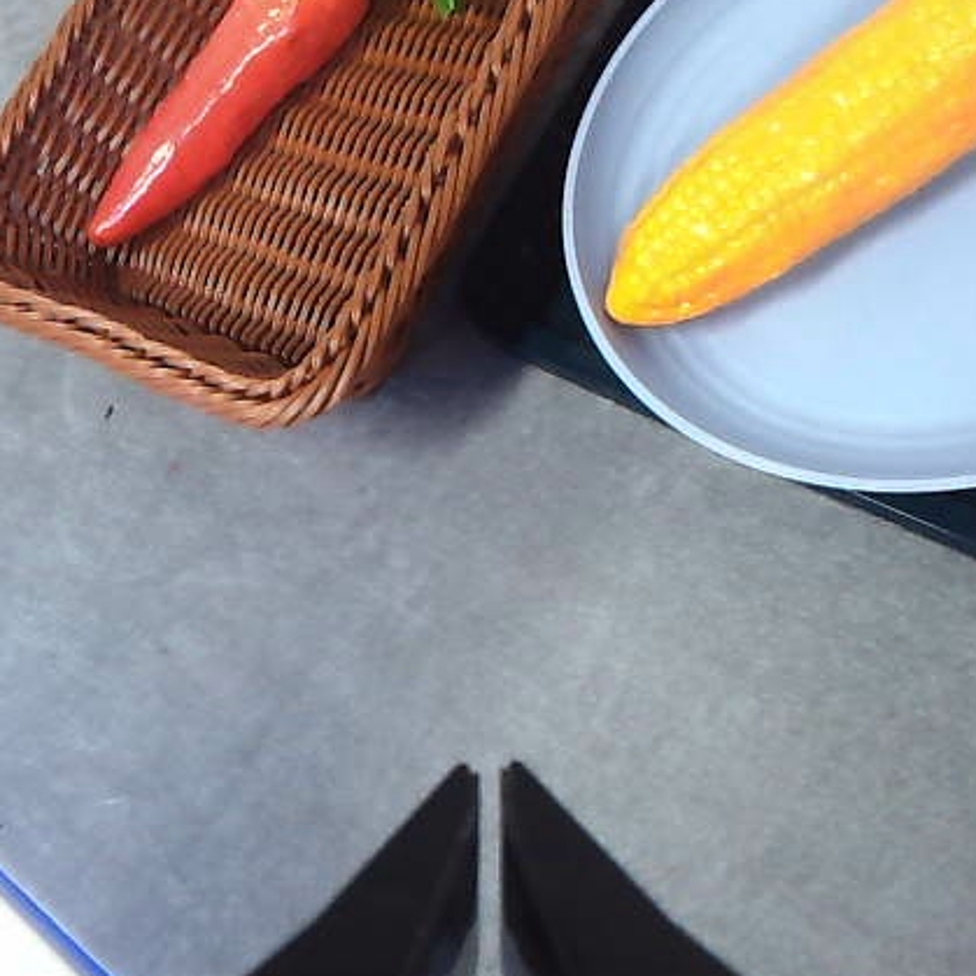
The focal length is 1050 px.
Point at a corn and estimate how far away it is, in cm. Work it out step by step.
Pixel: (923, 80)
Opposite edges: (785, 82), (883, 209)
Apparent size = sqrt((883 - 785)**2 + (209 - 82)**2) = 160 px
True size ~ 4.3 cm
Depth = focal length * true size / apparent size = 1050 * 4.3 / 160 = 28.2 cm
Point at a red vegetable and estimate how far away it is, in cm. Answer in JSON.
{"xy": [276, 33], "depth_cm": 36.6}
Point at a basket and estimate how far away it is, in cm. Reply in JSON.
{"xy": [266, 301], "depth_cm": 37.2}
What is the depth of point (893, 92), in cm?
26.8
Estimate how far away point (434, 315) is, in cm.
35.9
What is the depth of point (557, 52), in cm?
31.9
